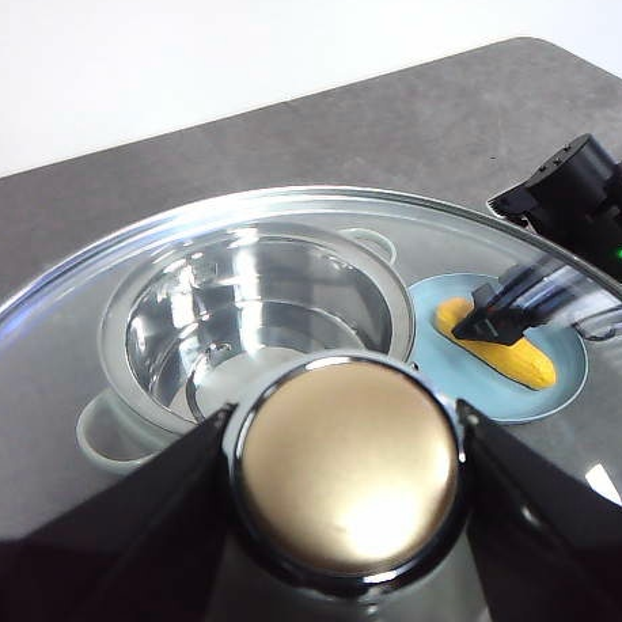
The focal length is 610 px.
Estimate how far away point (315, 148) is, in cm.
87.7
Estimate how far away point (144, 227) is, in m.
0.193
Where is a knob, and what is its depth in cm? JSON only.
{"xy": [346, 465], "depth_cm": 9.8}
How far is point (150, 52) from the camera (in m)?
0.816
